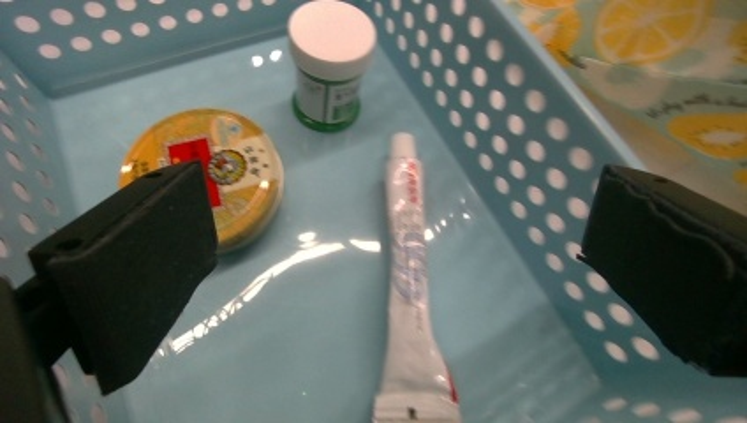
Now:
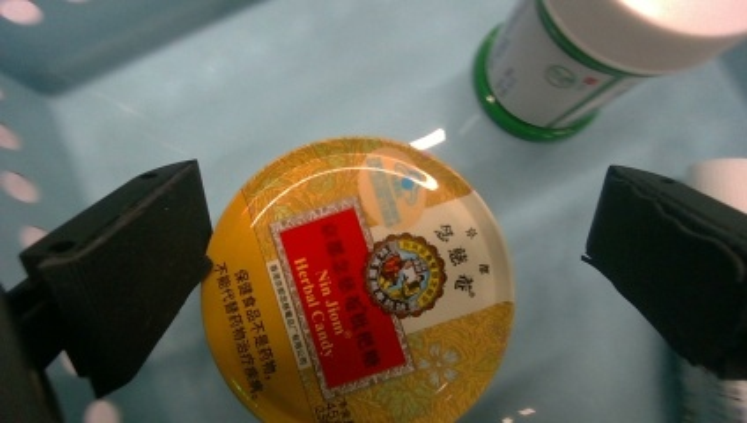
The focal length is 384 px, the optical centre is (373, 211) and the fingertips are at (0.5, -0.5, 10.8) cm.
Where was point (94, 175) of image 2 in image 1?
[69, 138]
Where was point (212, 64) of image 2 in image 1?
[152, 89]
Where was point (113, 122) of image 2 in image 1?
[87, 114]
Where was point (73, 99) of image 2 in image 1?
[64, 102]
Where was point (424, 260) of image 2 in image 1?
[237, 161]
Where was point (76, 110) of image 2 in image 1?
[65, 107]
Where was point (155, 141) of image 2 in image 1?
[111, 123]
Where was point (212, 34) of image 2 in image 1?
[155, 76]
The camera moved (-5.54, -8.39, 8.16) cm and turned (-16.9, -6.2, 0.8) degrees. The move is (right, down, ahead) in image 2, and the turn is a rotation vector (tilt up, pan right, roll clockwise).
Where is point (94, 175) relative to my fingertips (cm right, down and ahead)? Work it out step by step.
Same point in image 1: (69, 138)
Lens distortion: small
Without the rotation = (69, 138) rotated by (16.9, 6.2, -0.8) degrees = (104, 25)
Shift in y = 25 - 175 = -150 px
Pixels from centre = 25 - 211 = -186 px
Depth = (focal length * move down - pixels from centre * move ahead) / shift = (384 * (-8.39) - (-186) * 8.16) / (-150) = (-3221.76 - (-1517.76)) / (-150) = -1704 / (-150) = 11.4 cm
Right of the camera = (x - centre x) * depth / focal length = (94 - 373) * 11.4 / 384 = -8.3 cm
Down from the camera = (y - centre y) * depth / focal length = (175 - 211) * 11.4 / 384 = -1.1 cm
From the fingertips = (right, down, depth) - fingertips = (-8.3, -1.1, 11.4) - (0.5, -0.5, 10.8) = (-8.8, -0.6, 0.6) cm
Between the fingers? no
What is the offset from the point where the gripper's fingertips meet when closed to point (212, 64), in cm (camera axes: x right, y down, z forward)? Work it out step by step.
Same point in image 1: (152, 89)
Lens distortion: small
Without the rotation = (152, 89) rotated by (16.9, 6.2, -0.8) degrees = (174, -37)
Shift in y = -37 - 64 = -101 px
Pixels from centre = -37 - 211 = -248 px
Depth = (focal length * move down - pixels from centre * move ahead) / shift = (384 * (-8.39) - (-248) * 8.16) / (-101) = (-3221.76 - (-2023.68)) / (-101) = -1198.08 / (-101) = 11.9 cm
Right of the camera = (x - centre x) * depth / focal length = (212 - 373) * 11.9 / 384 = -5.0 cm
Down from the camera = (y - centre y) * depth / focal length = (64 - 211) * 11.9 / 384 = -4.6 cm
From the fingertips = (right, down, depth) - fingertips = (-5.0, -4.6, 11.9) - (0.5, -0.5, 10.8) = (-5.5, -4.1, 1.1) cm
Between the fingers? no
